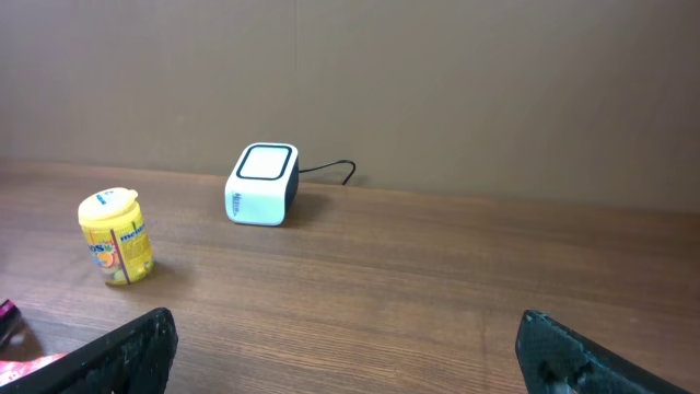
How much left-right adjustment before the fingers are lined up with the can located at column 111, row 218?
left: 245 mm
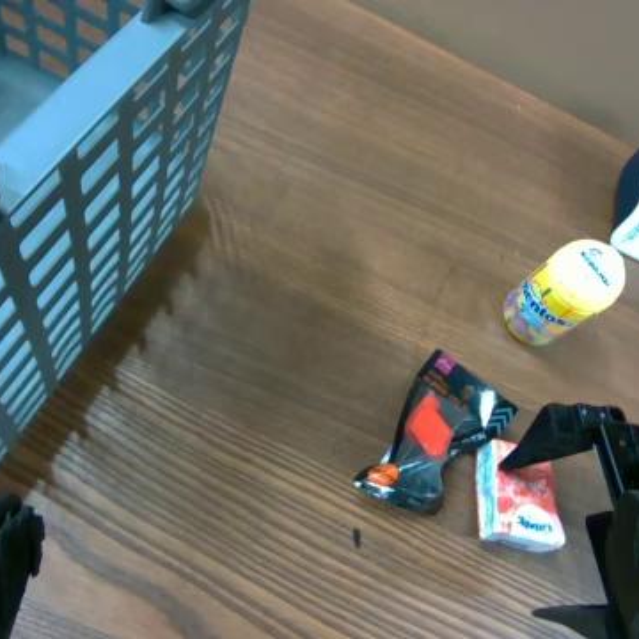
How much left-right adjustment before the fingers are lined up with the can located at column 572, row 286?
right: 191 mm
